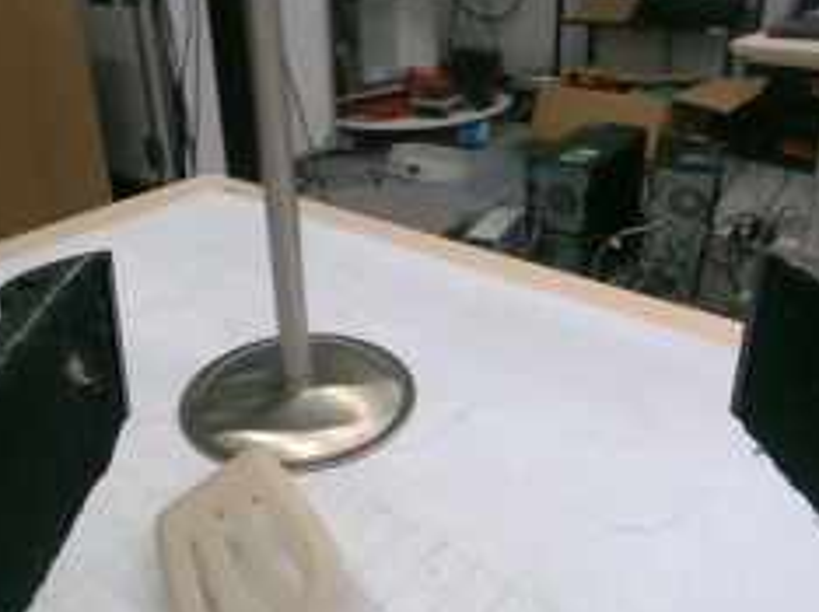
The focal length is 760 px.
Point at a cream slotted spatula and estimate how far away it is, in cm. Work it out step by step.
Location: (243, 543)
Edges: (164, 589), (336, 555)
Size in pixels = √((336 - 164)² + (589 - 555)²) = 175 px
Real size ≈ 7.8 cm
Distance = focal length × real size / size in pixels = 760 × 7.8 / 175 = 33.9 cm
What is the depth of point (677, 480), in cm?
39.7
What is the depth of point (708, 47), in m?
3.20
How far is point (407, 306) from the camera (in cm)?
59.1
